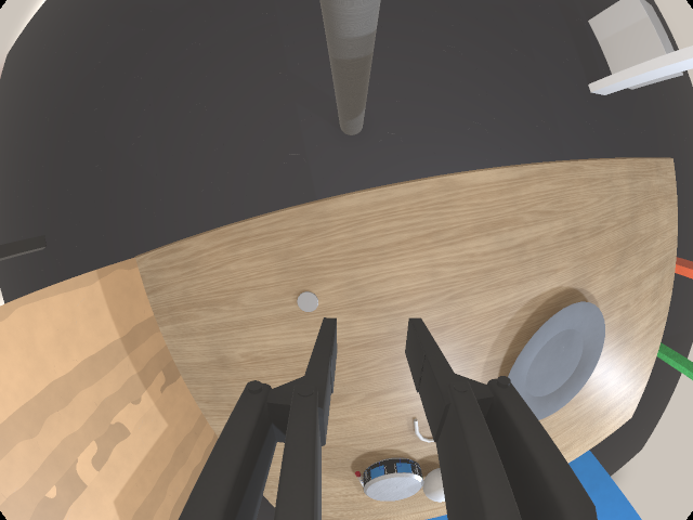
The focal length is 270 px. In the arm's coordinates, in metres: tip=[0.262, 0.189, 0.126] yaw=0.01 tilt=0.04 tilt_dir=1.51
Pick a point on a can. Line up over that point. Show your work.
Can: at (392, 479)
Spot straight below the gripper: (362, 272)
Gap right in the image ≈ 0.049 m
Gap up in the image ≈ -0.272 m
Image right, in the arm's axes = (cos(yaw), sin(yaw)) = (cos(0.01), sin(0.01)) = (1.000, 0.010)
Image up, in the arm's axes = (-sin(yaw), cos(yaw)) = (-0.010, 1.000)
Move = gap right * image right + gap up * image up = 0.049 * (1.000, 0.010) + (-0.272) * (-0.010, 1.000) = (0.052, -0.272) m
Target = tip + move = (0.262, 0.189) + (0.052, -0.272) = (0.314, -0.083) m
Length of the move = sqrt(0.052^2 + (-0.272)^2) = 0.277 m
Lined up already (within 0.02 m)? 0.277 >= 0.02, so no
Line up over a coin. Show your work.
Coin: at (308, 301)
Spot straight below the gripper: (362, 272)
Gap right in the image ≈ -0.050 m
Gap up in the image ≈ -0.028 m
Image right, in the arm's axes = (cos(yaw), sin(yaw)) = (cos(0.01), sin(0.01)) = (1.000, 0.010)
Image up, in the arm's axes = (-sin(yaw), cos(yaw)) = (-0.010, 1.000)
Move = gap right * image right + gap up * image up = -0.050 * (1.000, 0.010) + (-0.028) * (-0.010, 1.000) = (-0.050, -0.029) m
Target = tip + move = (0.262, 0.189) + (-0.050, -0.029) = (0.212, 0.160) m
Length of the move = sqrt((-0.050)^2 + (-0.029)^2) = 0.058 m
Lined up already (within 0.02 m)? 0.058 >= 0.02, so no
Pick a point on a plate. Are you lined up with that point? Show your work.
Plate: at (559, 359)
Spot straight below the gripper: (362, 272)
Gap right in the image ≈ 0.269 m
Gap up in the image ≈ -0.118 m
Image right, in the arm's axes = (cos(yaw), sin(yaw)) = (cos(0.01), sin(0.01)) = (1.000, 0.010)
Image up, in the arm's axes = (-sin(yaw), cos(yaw)) = (-0.010, 1.000)
Move = gap right * image right + gap up * image up = 0.269 * (1.000, 0.010) + (-0.118) * (-0.010, 1.000) = (0.270, -0.115) m
Target = tip + move = (0.262, 0.189) + (0.270, -0.115) = (0.532, 0.074) m
Length of the move = sqrt(0.270^2 + (-0.115)^2) = 0.293 m
Lined up (within 0.02 m)? 0.293 >= 0.02, so no
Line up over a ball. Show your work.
Ball: at (434, 485)
Spot straight below the gripper: (362, 272)
Gap right in the image ≈ 0.111 m
Gap up in the image ≈ -0.298 m
Image right, in the arm's axes = (cos(yaw), sin(yaw)) = (cos(0.01), sin(0.01)) = (1.000, 0.010)
Image up, in the arm's axes = (-sin(yaw), cos(yaw)) = (-0.010, 1.000)
Move = gap right * image right + gap up * image up = 0.111 * (1.000, 0.010) + (-0.298) * (-0.010, 1.000) = (0.114, -0.297) m
Target = tip + move = (0.262, 0.189) + (0.114, -0.297) = (0.376, -0.108) m
Length of the move = sqrt(0.114^2 + (-0.297)^2) = 0.318 m
Lined up already (within 0.02 m)? 0.318 >= 0.02, so no
